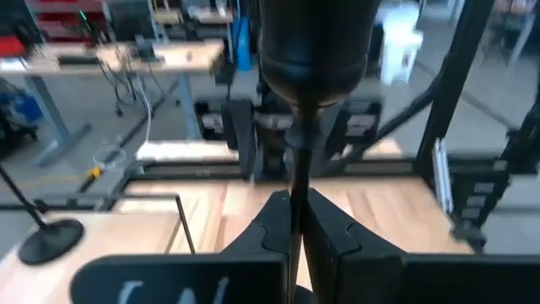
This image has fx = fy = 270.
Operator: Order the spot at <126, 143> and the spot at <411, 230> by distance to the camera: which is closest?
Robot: The spot at <411, 230>
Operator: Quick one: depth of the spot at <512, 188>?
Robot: 6.0 feet
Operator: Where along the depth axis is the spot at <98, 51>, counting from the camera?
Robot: 6.7 feet
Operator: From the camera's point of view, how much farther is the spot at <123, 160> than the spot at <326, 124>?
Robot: 6.4 feet
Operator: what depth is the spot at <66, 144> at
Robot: 7.8 feet
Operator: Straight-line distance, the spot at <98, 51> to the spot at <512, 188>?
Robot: 10.2 feet
